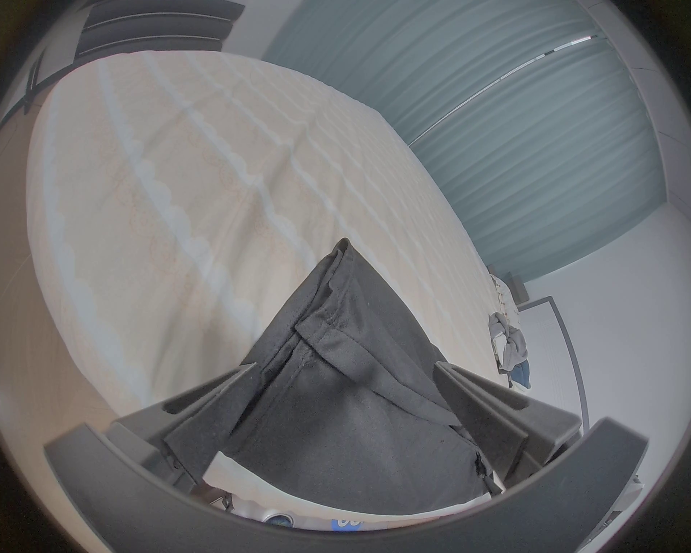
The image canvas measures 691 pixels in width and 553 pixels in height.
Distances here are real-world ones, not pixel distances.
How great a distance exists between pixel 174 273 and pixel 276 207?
0.10 meters

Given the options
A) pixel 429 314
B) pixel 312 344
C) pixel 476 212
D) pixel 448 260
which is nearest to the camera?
pixel 312 344

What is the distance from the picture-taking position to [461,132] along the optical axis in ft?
3.49

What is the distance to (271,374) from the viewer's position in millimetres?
102

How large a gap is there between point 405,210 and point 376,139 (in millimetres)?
330

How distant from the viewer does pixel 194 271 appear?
0.311 ft

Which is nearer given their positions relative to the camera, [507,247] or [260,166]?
[260,166]

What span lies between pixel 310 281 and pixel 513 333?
0.84 metres

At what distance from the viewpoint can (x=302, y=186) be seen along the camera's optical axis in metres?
0.19

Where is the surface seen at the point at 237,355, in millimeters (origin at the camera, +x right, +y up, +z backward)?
(-63, -46, -96)

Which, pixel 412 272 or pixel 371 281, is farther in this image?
pixel 412 272

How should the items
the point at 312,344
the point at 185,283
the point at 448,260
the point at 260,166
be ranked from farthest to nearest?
the point at 448,260, the point at 260,166, the point at 312,344, the point at 185,283

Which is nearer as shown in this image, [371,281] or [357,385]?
[357,385]

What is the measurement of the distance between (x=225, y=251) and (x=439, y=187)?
5.640 feet

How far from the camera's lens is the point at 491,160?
1083mm

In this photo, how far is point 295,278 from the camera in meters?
0.15

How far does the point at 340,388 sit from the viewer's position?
0.13 metres

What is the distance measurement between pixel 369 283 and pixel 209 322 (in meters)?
0.14

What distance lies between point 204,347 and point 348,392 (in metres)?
0.10

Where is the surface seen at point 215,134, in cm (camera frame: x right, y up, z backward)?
(-13.0, 14.2, -13.5)

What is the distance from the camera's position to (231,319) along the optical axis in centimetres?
10.2

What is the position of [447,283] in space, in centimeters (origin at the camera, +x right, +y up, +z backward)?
(22.9, -1.7, -39.0)

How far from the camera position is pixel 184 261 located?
0.302 ft
